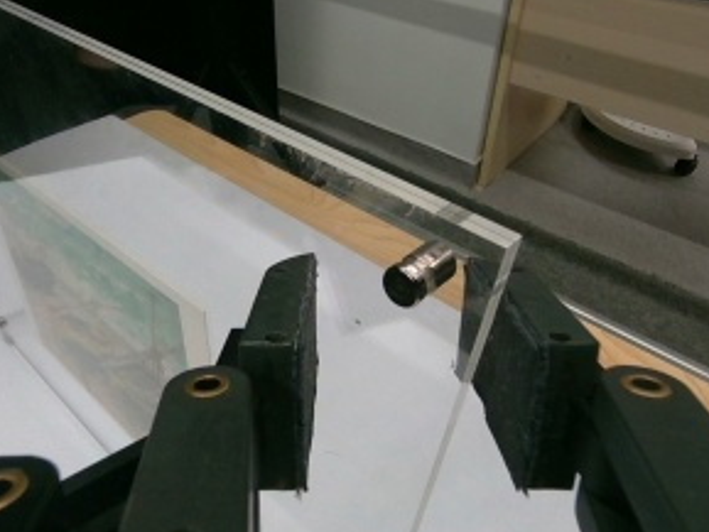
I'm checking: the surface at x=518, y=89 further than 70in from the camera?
no
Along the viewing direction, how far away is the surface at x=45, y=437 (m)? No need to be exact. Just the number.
0.31
